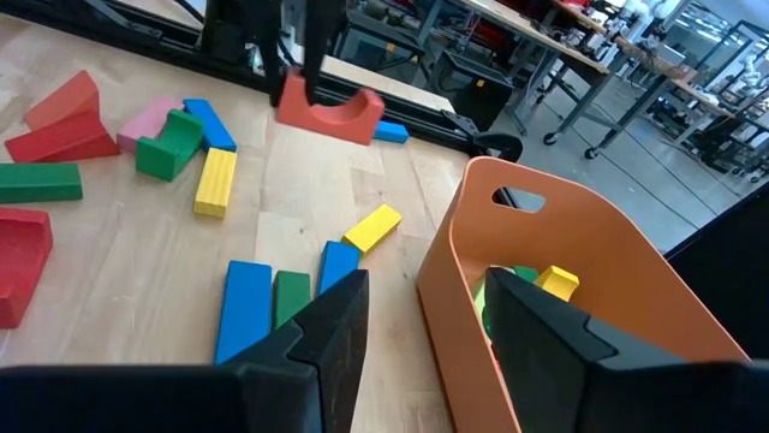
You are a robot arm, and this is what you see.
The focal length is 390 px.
- Estimate the distance from the fingertips to the green block located at x=33, y=182.
- approx. 11 inches
- Is the TCP nearer the red block located at x=25, y=224 or the pink block located at x=145, y=125?
- the red block
- From the wrist camera, does the yellow block located at x=212, y=199 show up left or right of the gripper?
- left
- Tell me the along-axis distance from the gripper's tips to the yellow block located at x=212, y=199.
- approx. 8 inches
